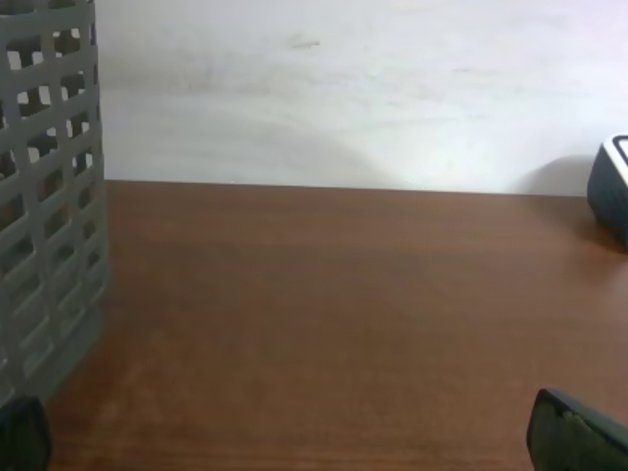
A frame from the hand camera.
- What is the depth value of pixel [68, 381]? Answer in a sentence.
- I'd say 32.5 cm.
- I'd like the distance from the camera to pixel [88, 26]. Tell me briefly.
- About 28.7 cm from the camera.
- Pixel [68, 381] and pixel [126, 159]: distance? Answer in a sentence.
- It's about 37.9 cm.
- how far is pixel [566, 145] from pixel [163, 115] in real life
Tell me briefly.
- Roughly 49.2 cm in a straight line.
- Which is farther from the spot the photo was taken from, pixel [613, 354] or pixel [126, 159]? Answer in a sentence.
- Pixel [126, 159] is the farther one.
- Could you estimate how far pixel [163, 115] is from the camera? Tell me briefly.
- Roughly 60.7 cm from the viewpoint.
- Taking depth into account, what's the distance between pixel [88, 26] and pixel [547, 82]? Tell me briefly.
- Roughly 48.9 cm in a straight line.
